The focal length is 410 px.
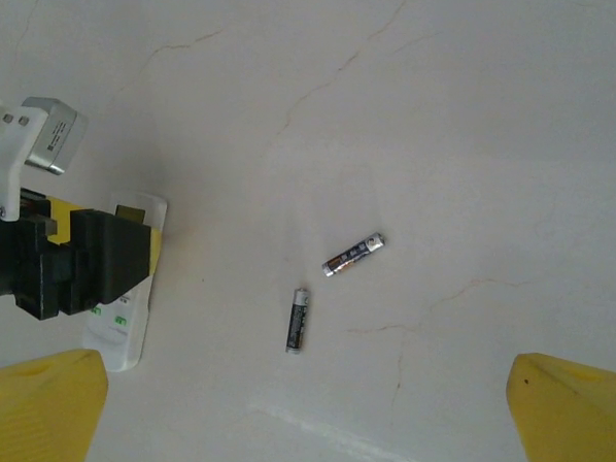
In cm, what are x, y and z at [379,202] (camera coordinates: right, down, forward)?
(4.5, -1.8, 25.7)

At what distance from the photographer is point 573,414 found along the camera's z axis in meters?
0.074

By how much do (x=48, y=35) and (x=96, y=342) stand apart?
13.01 inches

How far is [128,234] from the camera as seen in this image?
0.853 ft

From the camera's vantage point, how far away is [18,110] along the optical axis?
0.777 ft

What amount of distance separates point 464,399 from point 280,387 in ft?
0.384

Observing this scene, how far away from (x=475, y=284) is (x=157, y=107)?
0.941 ft

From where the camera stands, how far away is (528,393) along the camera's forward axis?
0.088m

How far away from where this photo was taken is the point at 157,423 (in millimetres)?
320

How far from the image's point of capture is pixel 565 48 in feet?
0.721

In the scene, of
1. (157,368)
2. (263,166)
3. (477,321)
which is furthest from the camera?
(157,368)

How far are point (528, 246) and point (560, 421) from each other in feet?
0.530

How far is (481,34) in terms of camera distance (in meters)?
0.238

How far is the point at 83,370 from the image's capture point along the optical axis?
0.282 feet

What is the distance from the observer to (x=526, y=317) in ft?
0.715

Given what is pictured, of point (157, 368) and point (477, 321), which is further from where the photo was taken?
point (157, 368)

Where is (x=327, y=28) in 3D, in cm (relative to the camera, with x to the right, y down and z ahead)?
(1.3, -14.2, 28.1)

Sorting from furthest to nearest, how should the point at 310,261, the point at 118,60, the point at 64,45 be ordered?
1. the point at 64,45
2. the point at 118,60
3. the point at 310,261

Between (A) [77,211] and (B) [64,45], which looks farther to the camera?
(B) [64,45]

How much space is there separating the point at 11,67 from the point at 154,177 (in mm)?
271

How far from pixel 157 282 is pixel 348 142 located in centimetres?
19.1

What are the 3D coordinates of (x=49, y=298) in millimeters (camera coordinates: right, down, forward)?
(-151, 39, 232)

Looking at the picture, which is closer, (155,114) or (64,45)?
(155,114)
